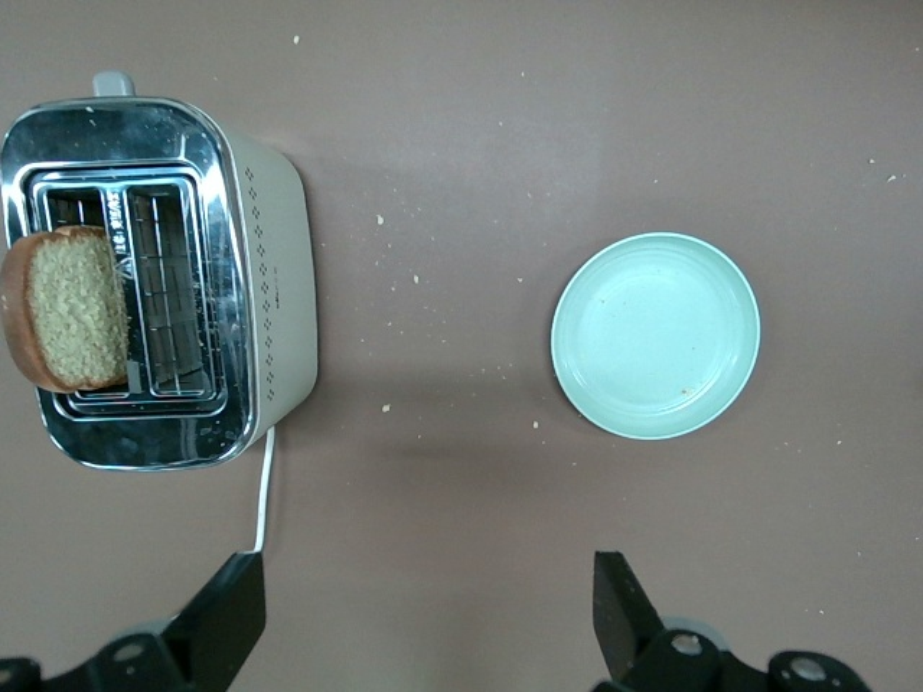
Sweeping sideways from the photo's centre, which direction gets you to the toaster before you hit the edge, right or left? left
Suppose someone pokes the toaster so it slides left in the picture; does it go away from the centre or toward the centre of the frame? away from the centre
